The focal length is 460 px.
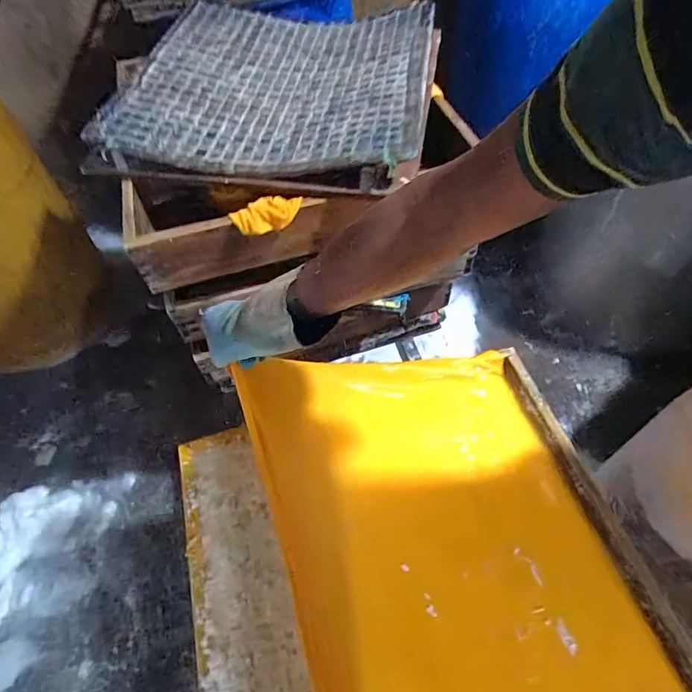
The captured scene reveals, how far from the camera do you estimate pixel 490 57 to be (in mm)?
1328

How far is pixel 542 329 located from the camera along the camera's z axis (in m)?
1.586

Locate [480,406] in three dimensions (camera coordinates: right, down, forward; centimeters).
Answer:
(21.0, 9.3, 71.7)

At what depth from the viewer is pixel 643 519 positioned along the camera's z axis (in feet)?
2.161

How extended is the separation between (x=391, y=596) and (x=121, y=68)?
1063mm

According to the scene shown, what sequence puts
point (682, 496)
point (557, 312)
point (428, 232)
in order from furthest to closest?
point (557, 312) → point (682, 496) → point (428, 232)

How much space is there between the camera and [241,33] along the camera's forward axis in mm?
852

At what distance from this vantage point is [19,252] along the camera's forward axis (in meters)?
1.270

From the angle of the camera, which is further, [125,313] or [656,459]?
[125,313]

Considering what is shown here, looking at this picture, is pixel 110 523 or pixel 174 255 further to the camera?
pixel 110 523

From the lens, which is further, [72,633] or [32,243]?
[32,243]

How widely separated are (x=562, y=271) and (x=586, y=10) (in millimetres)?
771

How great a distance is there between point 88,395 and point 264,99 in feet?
3.946

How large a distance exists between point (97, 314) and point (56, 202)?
368mm

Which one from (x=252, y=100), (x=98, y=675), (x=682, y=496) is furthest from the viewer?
(x=98, y=675)

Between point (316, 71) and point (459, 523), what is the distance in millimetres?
780

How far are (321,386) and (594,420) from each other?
3.543ft

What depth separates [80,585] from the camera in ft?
4.006

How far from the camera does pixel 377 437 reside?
0.674 meters

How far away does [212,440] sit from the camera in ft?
2.304

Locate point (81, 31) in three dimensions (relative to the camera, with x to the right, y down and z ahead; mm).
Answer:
(-762, -907, 1297)

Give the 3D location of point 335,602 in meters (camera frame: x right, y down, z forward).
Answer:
(-0.013, 0.304, 0.560)

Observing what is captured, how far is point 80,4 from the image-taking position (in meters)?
1.214
